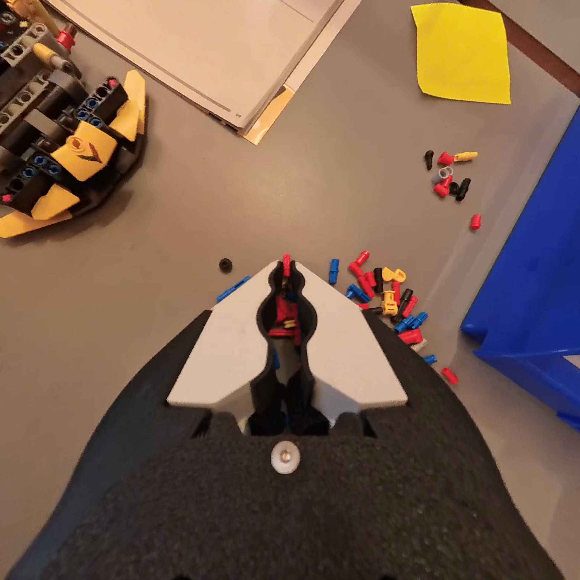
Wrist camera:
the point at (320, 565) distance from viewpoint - 1.5 inches
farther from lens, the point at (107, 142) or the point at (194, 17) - the point at (194, 17)
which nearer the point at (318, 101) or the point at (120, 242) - the point at (120, 242)
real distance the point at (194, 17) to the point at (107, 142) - 4.7 inches
